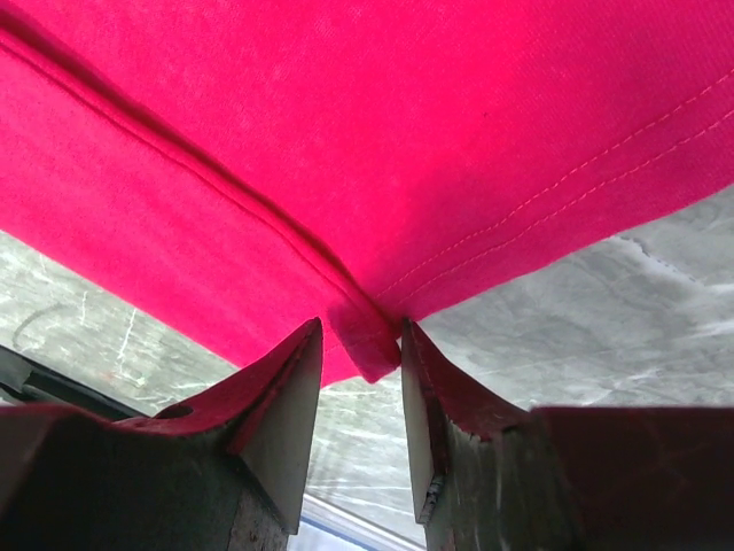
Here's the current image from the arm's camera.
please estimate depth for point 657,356 13.8 centimeters
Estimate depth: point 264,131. 11.0 centimeters
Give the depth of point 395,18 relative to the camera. 8.4 centimeters
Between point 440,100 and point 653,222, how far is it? 5.7 centimeters
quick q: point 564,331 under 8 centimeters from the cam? no
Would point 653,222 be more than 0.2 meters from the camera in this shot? no
